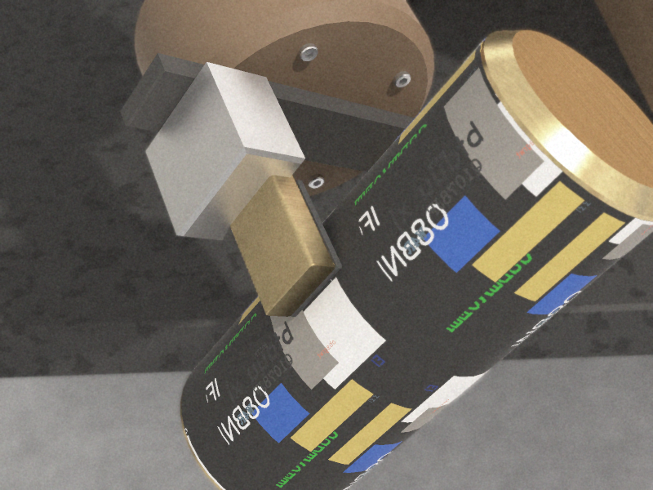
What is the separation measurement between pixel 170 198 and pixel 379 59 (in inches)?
2.73

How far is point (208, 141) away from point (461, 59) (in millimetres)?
374

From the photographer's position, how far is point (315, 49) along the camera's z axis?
0.25 metres

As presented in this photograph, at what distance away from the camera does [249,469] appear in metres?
0.25

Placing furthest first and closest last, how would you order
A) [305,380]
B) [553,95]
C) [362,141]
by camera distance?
1. [362,141]
2. [305,380]
3. [553,95]

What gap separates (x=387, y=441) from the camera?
238 millimetres

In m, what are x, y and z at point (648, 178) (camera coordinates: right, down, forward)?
(0.063, -0.013, 0.194)

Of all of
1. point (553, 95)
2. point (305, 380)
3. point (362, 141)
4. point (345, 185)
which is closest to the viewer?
point (553, 95)

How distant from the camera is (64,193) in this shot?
1.577ft

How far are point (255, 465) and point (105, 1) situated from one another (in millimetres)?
496

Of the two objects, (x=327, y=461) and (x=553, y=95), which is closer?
(x=553, y=95)

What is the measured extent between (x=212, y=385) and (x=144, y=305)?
0.17 meters

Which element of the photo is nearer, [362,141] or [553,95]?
[553,95]

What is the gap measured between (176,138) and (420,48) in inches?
2.89

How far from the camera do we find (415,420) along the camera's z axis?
0.767 feet

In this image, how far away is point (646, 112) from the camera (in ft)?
1.69

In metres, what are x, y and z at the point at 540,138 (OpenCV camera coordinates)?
(0.040, -0.020, 0.184)

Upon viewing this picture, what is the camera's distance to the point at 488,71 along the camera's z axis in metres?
0.19

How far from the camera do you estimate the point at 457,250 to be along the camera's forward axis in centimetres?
19.9

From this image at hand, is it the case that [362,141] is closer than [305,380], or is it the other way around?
[305,380]

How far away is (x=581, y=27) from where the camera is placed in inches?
23.57

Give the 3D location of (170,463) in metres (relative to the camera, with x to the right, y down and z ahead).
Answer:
(-0.220, 0.307, 1.385)
